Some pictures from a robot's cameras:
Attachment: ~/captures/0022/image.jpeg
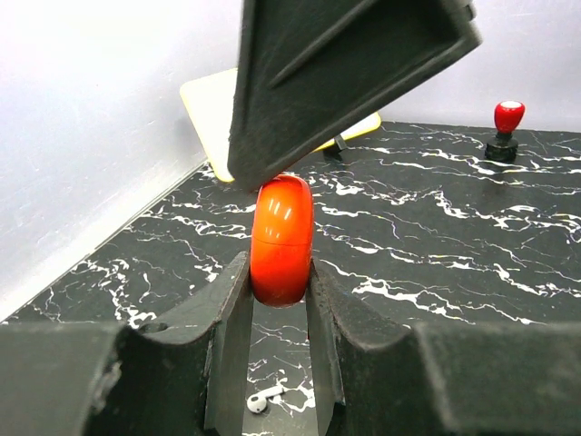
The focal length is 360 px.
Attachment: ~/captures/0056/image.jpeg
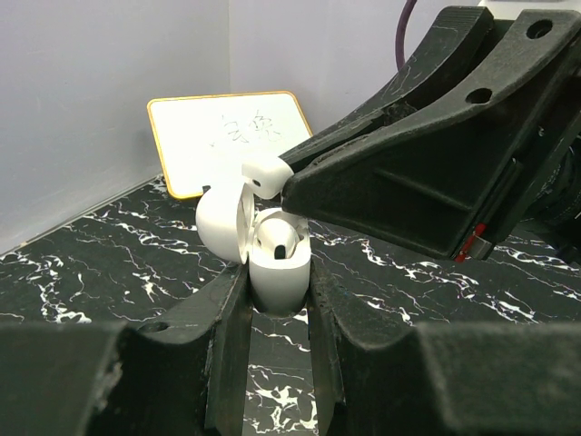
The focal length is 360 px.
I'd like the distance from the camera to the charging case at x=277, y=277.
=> About 11.0 cm.
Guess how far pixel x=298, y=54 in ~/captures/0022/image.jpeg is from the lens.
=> About 10.1 cm.
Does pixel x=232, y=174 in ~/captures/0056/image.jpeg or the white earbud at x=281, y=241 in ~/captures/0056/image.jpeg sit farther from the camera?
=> Pixel x=232, y=174 in ~/captures/0056/image.jpeg.
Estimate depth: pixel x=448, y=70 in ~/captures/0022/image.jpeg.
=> About 61.3 cm.
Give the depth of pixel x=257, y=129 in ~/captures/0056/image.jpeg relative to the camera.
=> About 68.4 cm.
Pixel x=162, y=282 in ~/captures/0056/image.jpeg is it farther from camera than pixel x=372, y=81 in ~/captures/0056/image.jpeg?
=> No.
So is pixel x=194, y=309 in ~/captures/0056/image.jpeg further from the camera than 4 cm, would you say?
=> Yes.
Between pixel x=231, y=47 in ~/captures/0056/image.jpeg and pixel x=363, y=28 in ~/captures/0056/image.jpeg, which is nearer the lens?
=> Pixel x=363, y=28 in ~/captures/0056/image.jpeg.
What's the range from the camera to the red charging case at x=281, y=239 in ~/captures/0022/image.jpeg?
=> About 11.3 cm.
